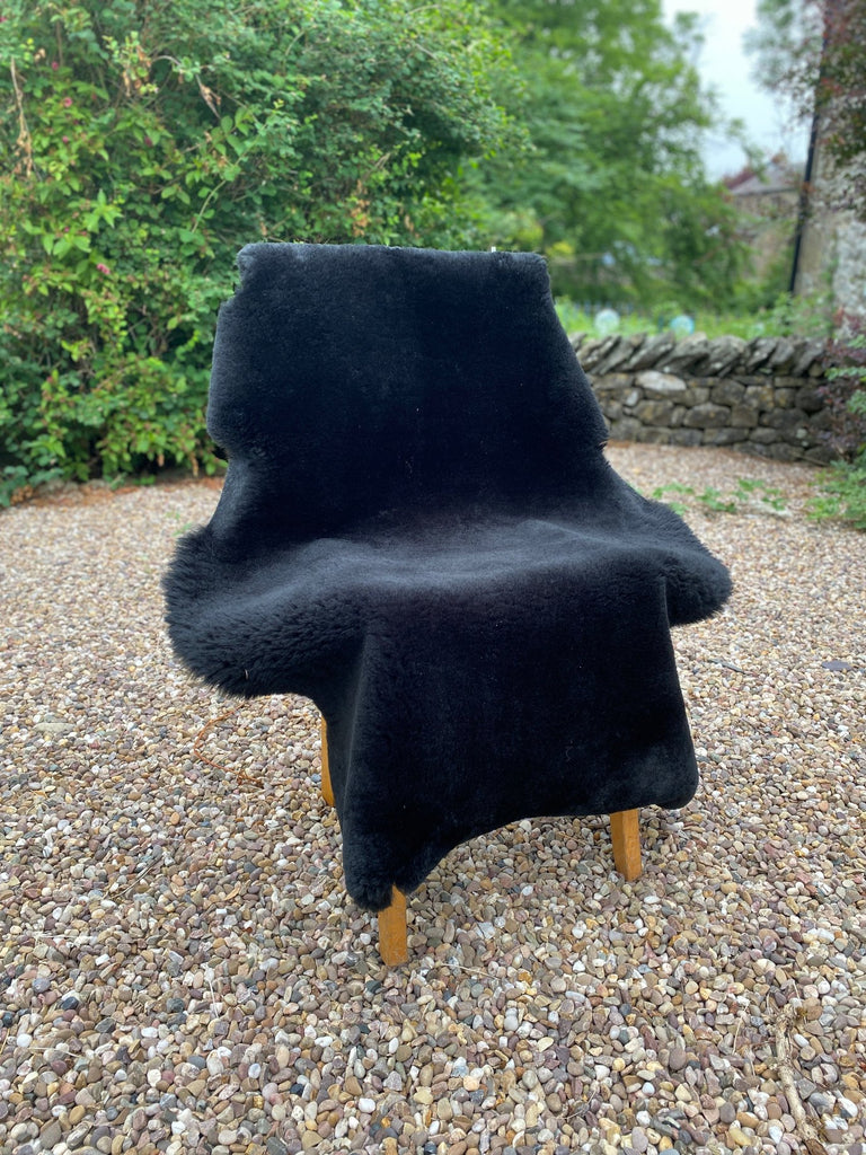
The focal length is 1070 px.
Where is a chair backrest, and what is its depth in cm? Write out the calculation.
Location: (395, 389)
Opposite edges: (211, 386), (589, 389)
Apparent span = sqrt((589 - 211)^2 + (389 - 386)^2) = 378 px
True span: about 51.2 cm
Depth = focal length * true span / apparent span = 1070 * 51.2 / 378 = 144.9 cm
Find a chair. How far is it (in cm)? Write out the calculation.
Location: (435, 556)
Opposite edges: (315, 249), (626, 873)
Apparent span = sqrt((626 - 315)^2 + (873 - 249)^2) = 697 px
True span: about 83.3 cm
Depth = focal length * true span / apparent span = 1070 * 83.3 / 697 = 127.9 cm
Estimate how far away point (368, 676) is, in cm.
109.3
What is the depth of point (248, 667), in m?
1.12
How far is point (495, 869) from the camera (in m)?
1.32
